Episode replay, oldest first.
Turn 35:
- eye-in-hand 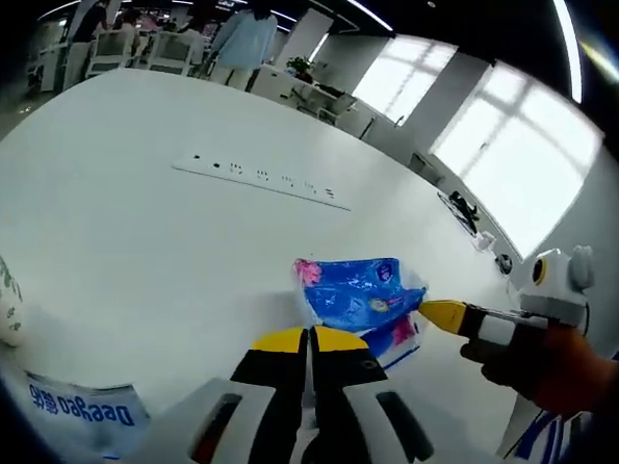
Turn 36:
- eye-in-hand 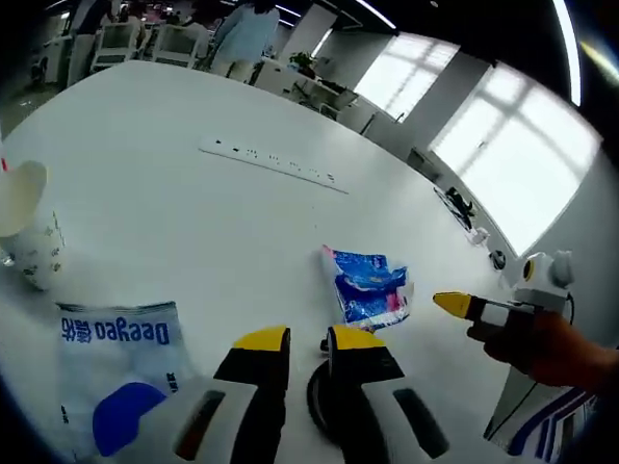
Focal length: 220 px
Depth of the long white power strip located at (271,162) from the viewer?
I'd say 14.1 inches.
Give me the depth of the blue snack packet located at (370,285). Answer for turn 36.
Roughly 9.5 inches from the viewpoint.
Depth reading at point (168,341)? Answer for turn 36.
The depth is 4.4 inches.
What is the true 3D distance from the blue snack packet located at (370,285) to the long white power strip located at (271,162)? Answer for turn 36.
10.0 inches
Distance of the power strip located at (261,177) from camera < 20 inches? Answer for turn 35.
Yes
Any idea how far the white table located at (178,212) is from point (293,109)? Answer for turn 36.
Roughly 25.8 inches.
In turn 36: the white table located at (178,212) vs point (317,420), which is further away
That's the white table located at (178,212).
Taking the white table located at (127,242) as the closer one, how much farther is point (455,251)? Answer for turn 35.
Estimated 17.4 inches.
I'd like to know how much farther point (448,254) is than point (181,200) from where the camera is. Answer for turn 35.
Point (448,254) is 12.4 inches farther back.
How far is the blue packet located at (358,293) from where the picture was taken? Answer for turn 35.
It's roughly 6.1 inches from the lens.
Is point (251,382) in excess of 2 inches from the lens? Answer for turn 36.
Yes
